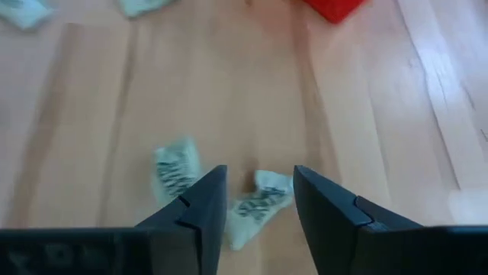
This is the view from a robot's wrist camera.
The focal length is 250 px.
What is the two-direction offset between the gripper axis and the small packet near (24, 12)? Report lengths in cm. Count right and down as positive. [-14.6, -7.4]
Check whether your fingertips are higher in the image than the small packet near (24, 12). no
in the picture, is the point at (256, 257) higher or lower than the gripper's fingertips lower
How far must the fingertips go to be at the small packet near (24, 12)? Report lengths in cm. 18.0
